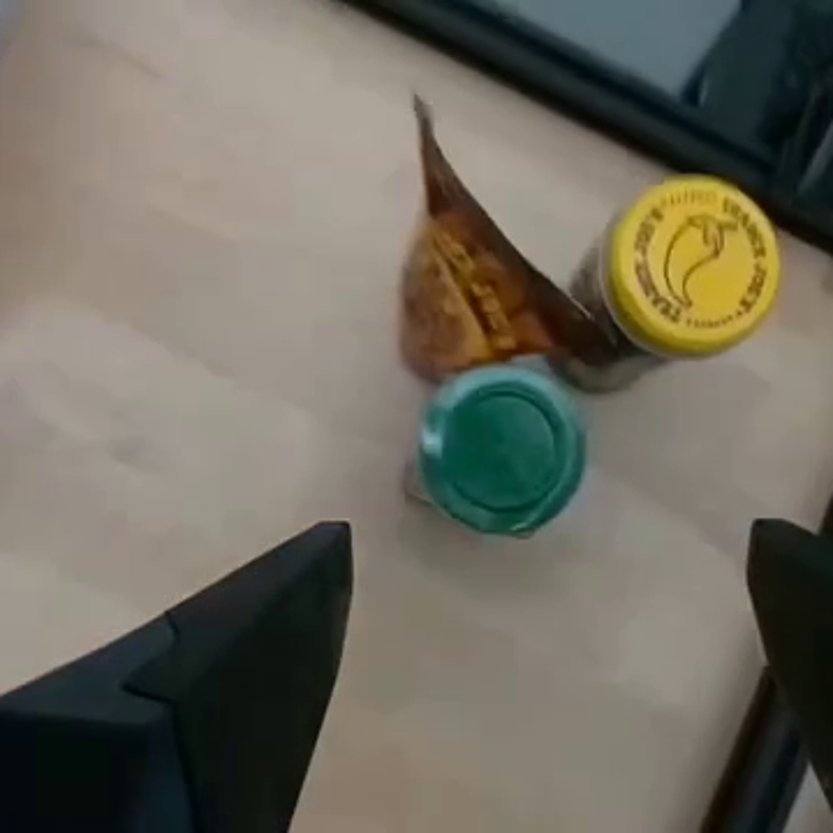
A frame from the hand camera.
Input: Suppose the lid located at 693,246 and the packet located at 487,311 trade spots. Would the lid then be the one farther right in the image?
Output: No
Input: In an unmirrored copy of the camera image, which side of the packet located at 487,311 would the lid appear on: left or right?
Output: Right
